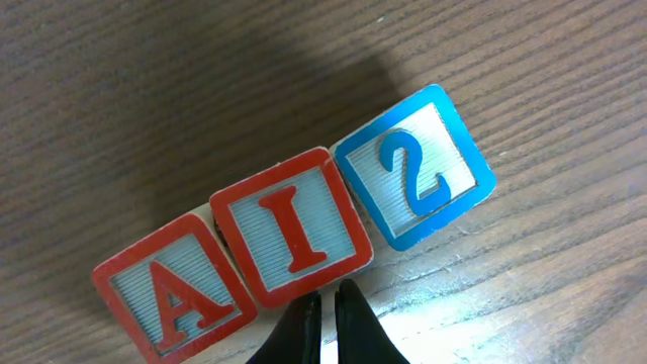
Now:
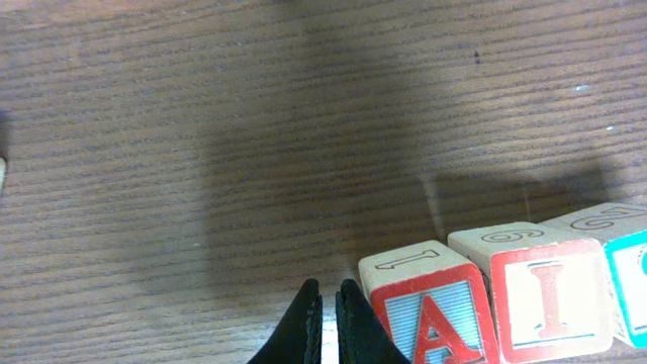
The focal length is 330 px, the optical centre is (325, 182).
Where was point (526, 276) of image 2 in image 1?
[256, 211]
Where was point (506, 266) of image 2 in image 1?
[230, 205]
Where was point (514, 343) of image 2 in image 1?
[266, 286]
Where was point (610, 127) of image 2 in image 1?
[380, 19]
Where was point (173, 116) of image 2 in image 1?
out of view
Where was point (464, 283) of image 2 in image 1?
[190, 238]
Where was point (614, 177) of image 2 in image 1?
[400, 72]
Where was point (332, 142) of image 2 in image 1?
[80, 123]
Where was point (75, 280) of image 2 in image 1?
out of view
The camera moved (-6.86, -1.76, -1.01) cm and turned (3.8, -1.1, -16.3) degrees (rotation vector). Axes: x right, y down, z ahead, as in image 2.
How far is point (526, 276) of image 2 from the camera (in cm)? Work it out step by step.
Match in image 1: (256, 211)
Lens distortion: small
Corrected for the turn = (256, 211) rotated by (-3.8, 1.1, 16.3) degrees = (254, 213)
Disparity in x = 254 - 526 = -272 px
Pixels from centre = 254 - 325 = -71 px
Depth = (focal length × move right - pixels from centre × move ahead) / disparity = (330 × (-6.86) - (-71) × (-1.01)) / (-272) = (-2263.8 - 71.71) / (-272) = -2335.51 / (-272) = 8.6 cm
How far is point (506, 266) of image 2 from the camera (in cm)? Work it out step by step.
Match in image 1: (230, 205)
Lens distortion: small
Corrected for the turn = (230, 205) rotated by (-3.8, 1.1, 16.3) degrees = (231, 200)
Disparity in x = 231 - 506 = -275 px
Pixels from centre = 231 - 325 = -94 px
Depth = (focal length × move right - pixels from centre × move ahead) / disparity = (330 × (-6.86) - (-94) × (-1.01)) / (-275) = (-2263.8 - 94.94) / (-275) = -2358.74 / (-275) = 8.6 cm
